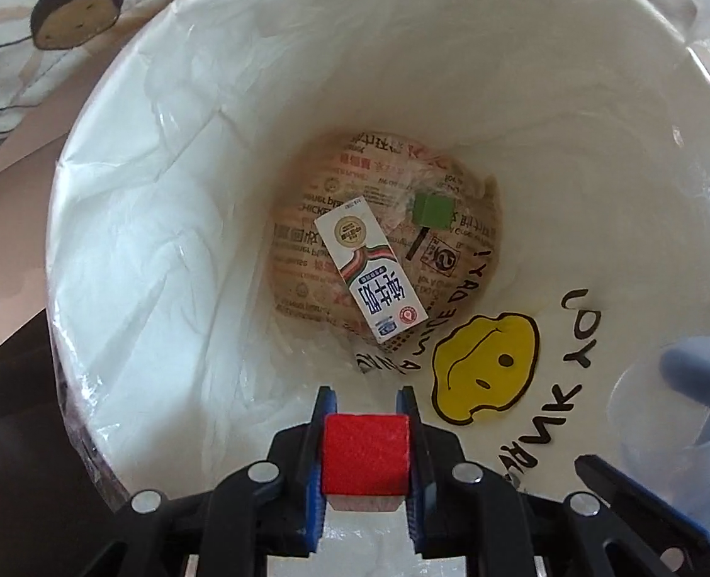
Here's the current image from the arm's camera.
Check whether the distance from the camera to the milk carton seen at (368, 270) exceeds 20 cm. (Y/N)
=> Y
Check whether the distance from the camera to point (483, 97) exceeds 34 cm. (Y/N)
=> N
Check whether the distance from the camera to point (209, 341) exceeds 24 cm. (Y/N)
=> N
Check whether the distance from the camera to point (133, 431) exceeds 22 cm. (Y/N)
=> N
Check whether the distance from the camera to point (90, 356) exceeds 4 cm. (Y/N)
=> Y
Check whether the distance from the camera to point (422, 568) exceeds 9 cm. (Y/N)
=> Y
From where this photo was taken, how far away is point (450, 164) (cm)? Leave out the unit.
=> 32.7
Estimate the camera's range to point (408, 121). Report lengths in cm. Leave out the unit.
=> 26.2
